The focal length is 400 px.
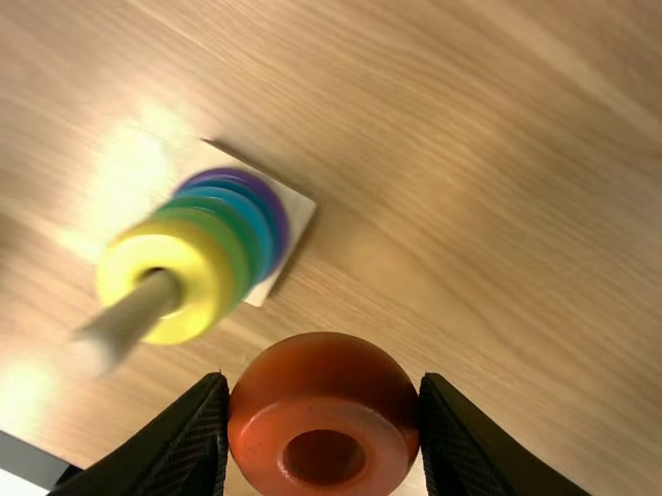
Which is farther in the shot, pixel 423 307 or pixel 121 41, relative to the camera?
pixel 423 307

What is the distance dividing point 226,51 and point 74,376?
0.883 feet

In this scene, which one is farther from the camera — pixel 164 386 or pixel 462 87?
pixel 164 386

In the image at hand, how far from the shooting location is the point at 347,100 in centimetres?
26.0

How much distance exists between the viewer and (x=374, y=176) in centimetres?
27.3

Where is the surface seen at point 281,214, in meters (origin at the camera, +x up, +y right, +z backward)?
(0.022, -0.026, -0.250)

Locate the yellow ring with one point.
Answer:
[208,274]

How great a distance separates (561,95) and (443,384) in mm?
253

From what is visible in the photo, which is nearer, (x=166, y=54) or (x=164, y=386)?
(x=166, y=54)

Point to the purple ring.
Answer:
(281, 222)

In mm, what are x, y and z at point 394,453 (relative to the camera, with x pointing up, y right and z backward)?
(-41, 14, -81)

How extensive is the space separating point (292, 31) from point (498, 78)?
13.4 centimetres

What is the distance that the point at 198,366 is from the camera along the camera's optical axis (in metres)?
0.311

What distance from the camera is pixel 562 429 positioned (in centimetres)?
32.9

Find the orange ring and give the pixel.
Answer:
(323, 368)

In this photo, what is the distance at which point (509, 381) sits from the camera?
316mm

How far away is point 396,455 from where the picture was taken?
82 mm

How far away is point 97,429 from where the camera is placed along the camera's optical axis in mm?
325

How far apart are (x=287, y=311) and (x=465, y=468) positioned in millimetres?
241

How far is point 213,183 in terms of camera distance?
0.714 ft
